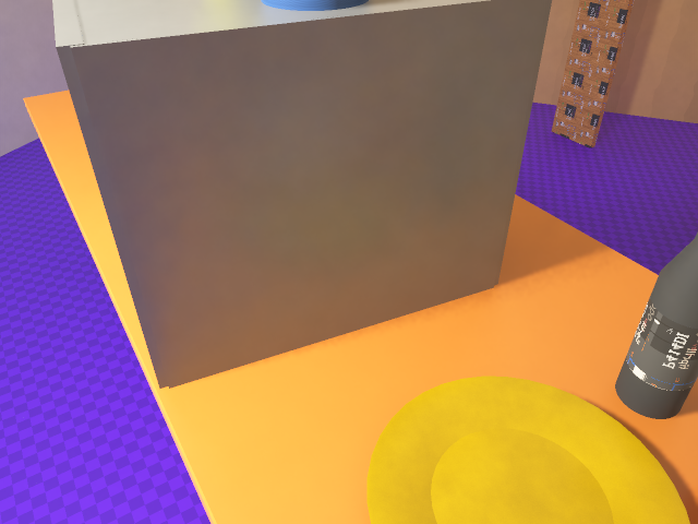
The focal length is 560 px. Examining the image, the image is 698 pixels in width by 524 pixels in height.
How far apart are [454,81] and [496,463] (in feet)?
1.112

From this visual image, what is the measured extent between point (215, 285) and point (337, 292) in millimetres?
131

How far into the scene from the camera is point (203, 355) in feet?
1.835

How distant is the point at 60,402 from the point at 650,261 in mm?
2031

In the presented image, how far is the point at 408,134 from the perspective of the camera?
51.6cm

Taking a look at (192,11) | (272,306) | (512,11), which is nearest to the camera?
(192,11)

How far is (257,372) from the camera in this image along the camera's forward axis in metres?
0.581

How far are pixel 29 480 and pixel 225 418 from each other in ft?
3.732

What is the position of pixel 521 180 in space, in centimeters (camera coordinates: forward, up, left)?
(260.2, 37.6, -80.0)

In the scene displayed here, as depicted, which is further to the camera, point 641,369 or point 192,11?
point 641,369

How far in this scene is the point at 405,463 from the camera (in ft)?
1.580

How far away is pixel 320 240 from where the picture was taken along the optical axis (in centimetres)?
54.1

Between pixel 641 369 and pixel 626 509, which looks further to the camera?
pixel 641 369

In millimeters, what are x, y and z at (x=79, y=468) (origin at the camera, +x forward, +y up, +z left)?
(1401, -515, 672)

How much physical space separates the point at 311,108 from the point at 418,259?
219 millimetres

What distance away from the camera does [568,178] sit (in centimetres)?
261.6

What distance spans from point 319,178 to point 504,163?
0.208 metres

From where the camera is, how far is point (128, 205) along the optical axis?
1.456 ft

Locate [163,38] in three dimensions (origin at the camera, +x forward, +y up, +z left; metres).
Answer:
(0.389, 0.154, 0.129)

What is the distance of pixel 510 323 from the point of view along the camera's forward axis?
25.15 inches

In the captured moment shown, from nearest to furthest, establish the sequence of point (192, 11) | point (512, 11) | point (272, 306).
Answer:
point (192, 11) < point (512, 11) < point (272, 306)

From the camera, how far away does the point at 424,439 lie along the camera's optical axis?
1.648 ft

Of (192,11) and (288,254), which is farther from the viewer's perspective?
(288,254)
